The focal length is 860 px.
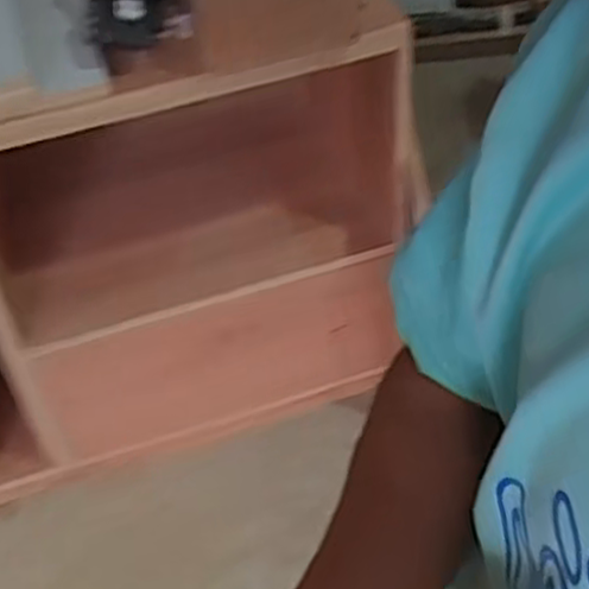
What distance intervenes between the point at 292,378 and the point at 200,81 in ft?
2.151

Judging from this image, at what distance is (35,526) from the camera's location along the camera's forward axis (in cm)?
155.0

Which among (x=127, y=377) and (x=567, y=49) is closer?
(x=567, y=49)

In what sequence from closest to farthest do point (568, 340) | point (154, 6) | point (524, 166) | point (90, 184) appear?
point (568, 340) → point (524, 166) → point (154, 6) → point (90, 184)

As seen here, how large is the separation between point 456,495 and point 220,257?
1.058 meters

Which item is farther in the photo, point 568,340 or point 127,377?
point 127,377

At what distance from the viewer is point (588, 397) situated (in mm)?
262

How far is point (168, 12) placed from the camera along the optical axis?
1091 mm

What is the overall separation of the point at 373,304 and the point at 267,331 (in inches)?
7.80

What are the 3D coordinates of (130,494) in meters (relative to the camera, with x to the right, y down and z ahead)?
(-0.292, 0.354, 1.537)

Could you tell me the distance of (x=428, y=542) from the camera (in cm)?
39.4

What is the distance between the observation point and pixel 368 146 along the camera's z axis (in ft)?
5.288

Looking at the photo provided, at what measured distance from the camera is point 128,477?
1.562 metres

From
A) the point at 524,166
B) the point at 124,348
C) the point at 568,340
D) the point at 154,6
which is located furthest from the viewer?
the point at 124,348

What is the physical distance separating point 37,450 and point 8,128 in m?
0.695

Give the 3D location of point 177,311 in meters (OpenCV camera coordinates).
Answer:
(-0.185, 0.027, 1.361)

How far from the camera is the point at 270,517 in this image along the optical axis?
59.11 inches

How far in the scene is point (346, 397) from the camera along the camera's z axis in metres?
1.671

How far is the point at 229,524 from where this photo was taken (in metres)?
1.491

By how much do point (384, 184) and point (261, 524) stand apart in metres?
0.646

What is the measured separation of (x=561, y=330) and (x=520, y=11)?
1.918m

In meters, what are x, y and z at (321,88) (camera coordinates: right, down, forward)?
(0.045, -0.349, 1.446)
